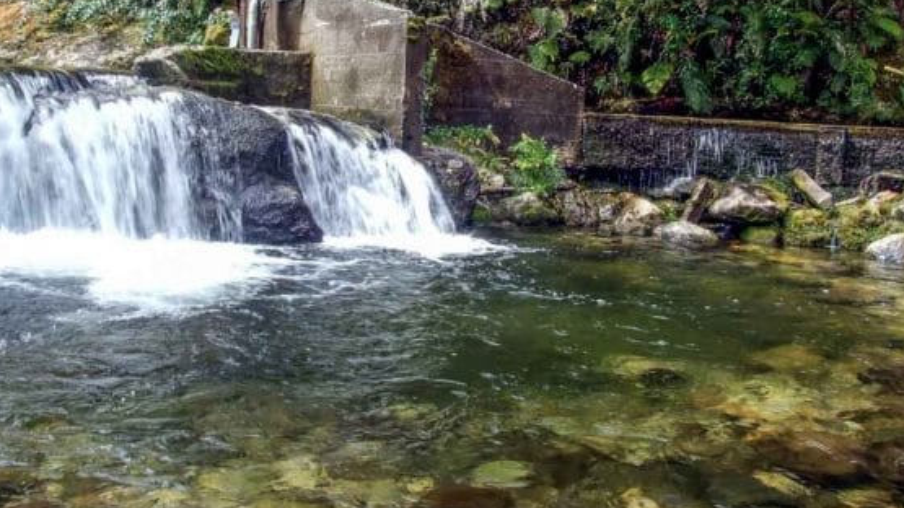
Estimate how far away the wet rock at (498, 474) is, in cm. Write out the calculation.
Endpoints: (472, 471), (532, 475)
True span ≈ 26.2 cm
Span in the image = √((532 − 472)² + (475 − 471)²) = 60 px
Focal length ≈ 780 px
Depth = focal length × true span / span in the image = 780 × 26.2 / 60 = 340.6 cm
